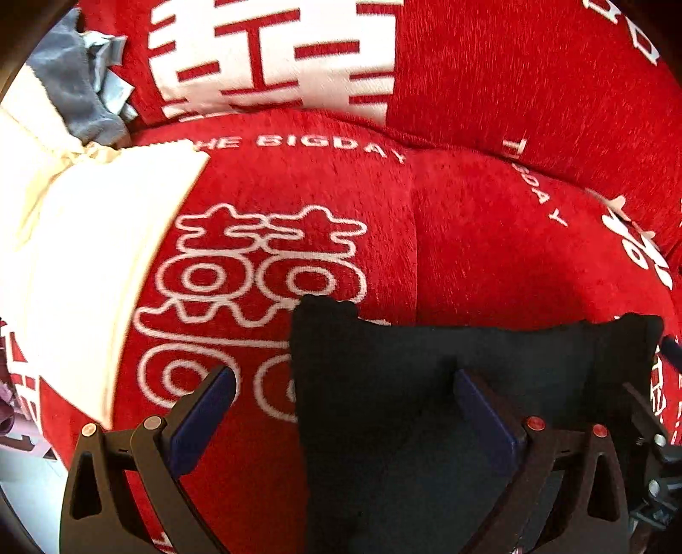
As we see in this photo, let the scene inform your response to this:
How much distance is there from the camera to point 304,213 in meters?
0.221

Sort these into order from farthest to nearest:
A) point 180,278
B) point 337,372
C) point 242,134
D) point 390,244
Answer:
point 242,134 > point 390,244 > point 180,278 > point 337,372

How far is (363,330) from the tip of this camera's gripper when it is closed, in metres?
0.018

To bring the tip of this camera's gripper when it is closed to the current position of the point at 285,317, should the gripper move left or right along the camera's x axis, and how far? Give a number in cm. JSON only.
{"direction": "left", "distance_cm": 3.8}

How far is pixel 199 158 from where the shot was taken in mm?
227

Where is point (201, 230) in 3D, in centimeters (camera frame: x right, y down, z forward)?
(-11.9, -5.1, 19.8)

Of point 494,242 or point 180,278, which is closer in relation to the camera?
point 180,278

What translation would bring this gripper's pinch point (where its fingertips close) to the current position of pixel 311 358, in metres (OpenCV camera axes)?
(-0.015, -0.001, 0.000)

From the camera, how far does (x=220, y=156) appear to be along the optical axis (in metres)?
0.250

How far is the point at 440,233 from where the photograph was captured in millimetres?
245

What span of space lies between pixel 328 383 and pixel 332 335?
2.5 centimetres

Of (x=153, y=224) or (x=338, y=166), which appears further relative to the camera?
(x=338, y=166)

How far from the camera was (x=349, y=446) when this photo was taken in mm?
108

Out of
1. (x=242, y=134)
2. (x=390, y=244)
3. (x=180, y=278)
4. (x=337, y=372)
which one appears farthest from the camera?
(x=242, y=134)

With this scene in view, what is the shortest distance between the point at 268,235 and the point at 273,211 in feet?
0.088

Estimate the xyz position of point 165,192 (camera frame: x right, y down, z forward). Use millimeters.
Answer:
(-173, -96, 205)

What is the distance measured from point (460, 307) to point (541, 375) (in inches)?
4.01

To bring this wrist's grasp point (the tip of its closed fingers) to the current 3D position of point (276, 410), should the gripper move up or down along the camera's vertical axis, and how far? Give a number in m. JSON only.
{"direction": "down", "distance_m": 0.040}

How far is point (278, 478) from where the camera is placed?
5.20 inches

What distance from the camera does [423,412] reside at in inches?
4.42

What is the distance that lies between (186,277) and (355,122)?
296 mm

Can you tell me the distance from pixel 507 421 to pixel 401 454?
56 mm

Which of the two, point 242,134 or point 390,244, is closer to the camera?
point 390,244

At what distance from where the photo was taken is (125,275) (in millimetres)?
169

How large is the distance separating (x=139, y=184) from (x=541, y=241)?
0.443 meters

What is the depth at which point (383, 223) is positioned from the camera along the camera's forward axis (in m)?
0.238

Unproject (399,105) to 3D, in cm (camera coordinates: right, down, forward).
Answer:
(7.6, -24.6, 28.4)
